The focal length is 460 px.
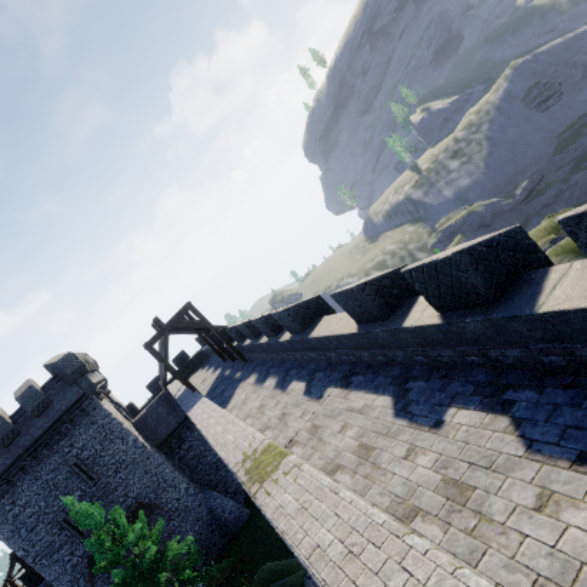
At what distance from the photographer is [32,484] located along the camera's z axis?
28237 mm

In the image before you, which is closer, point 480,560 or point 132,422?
point 480,560

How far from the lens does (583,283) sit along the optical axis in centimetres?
546

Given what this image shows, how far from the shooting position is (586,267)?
567cm

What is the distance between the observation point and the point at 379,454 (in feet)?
25.5

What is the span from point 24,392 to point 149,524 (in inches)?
465

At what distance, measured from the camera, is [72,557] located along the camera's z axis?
28385mm

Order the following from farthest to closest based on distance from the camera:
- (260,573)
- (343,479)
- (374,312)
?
(260,573) → (374,312) → (343,479)

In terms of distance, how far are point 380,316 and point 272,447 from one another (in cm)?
340

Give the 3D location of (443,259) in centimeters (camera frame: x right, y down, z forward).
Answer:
(212, -47, 664)

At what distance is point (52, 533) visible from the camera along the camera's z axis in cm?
2822

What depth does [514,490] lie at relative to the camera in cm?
523

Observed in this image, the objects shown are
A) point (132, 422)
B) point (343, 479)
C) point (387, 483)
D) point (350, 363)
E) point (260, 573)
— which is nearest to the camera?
point (387, 483)

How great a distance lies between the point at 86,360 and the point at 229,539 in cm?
1681

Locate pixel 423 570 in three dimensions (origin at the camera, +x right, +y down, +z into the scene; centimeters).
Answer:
(111, 239, 391)

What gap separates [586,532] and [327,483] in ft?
9.66

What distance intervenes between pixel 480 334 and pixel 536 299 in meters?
1.12

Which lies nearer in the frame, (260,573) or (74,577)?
(260,573)

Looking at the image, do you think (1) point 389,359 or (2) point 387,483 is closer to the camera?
(2) point 387,483

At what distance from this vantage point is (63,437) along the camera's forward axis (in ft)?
95.2

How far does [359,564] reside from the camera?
4.52 metres

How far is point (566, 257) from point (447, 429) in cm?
3348

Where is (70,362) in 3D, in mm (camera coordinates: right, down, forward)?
(-14800, 4627, 29472)
